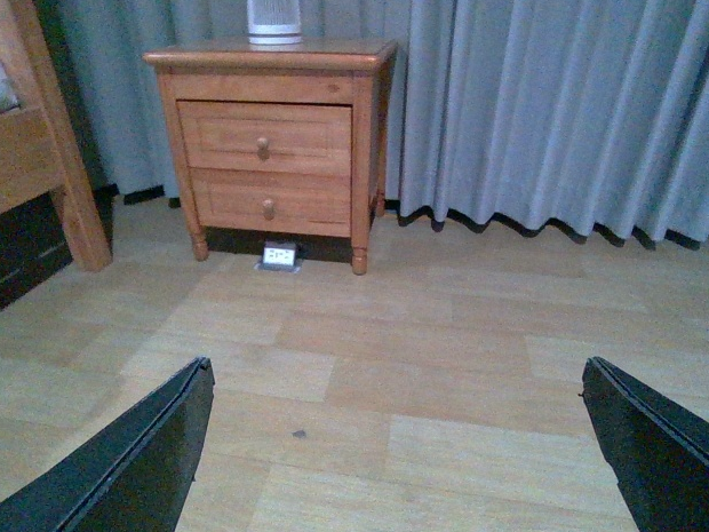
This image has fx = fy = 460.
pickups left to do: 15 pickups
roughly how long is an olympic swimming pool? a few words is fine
about 50 metres

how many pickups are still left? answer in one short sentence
there are 15 pickups left to do.

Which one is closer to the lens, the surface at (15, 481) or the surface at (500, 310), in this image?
The surface at (15, 481)

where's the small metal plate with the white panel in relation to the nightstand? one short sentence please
it's on the floor under the front of the nightstand.

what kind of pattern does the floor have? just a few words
wood-grain planks

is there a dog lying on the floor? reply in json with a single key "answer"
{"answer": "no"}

